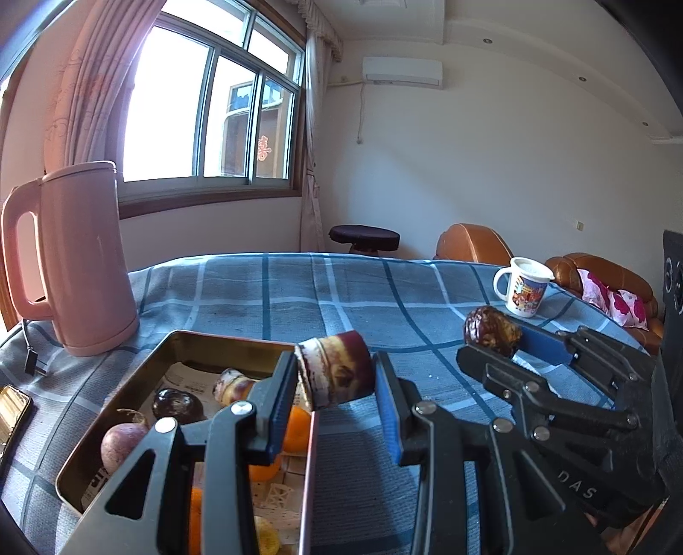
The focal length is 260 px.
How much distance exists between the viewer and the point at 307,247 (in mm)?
2485

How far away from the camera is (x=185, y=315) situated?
12.44 inches

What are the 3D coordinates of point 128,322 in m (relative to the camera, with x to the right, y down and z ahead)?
(-0.273, 0.041, 0.266)

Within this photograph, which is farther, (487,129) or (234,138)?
(487,129)

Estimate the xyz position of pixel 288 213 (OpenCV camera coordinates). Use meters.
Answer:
(-0.397, -0.688, 2.184)

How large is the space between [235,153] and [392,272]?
5.266 feet

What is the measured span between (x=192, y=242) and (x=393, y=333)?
1256 mm

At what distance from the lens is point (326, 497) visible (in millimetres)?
133

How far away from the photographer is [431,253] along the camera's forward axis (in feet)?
7.994

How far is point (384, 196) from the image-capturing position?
2.392 m

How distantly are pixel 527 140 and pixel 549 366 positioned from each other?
106.06 inches

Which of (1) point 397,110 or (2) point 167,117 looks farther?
(1) point 397,110

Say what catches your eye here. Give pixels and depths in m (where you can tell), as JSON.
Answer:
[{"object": "passion fruit", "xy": [122, 442]}, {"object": "dark round fruit", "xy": [179, 404], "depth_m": 0.160}, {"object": "metal tin", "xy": [192, 342], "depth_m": 0.221}, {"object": "phone", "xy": [11, 410]}, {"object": "white printed mug", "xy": [525, 288], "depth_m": 0.397}, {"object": "pink kettle", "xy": [73, 261]}]

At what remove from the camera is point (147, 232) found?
3.046 ft

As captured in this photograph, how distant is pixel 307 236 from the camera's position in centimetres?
245.3

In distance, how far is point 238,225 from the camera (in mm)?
1588

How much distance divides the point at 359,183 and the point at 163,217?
6.262 ft
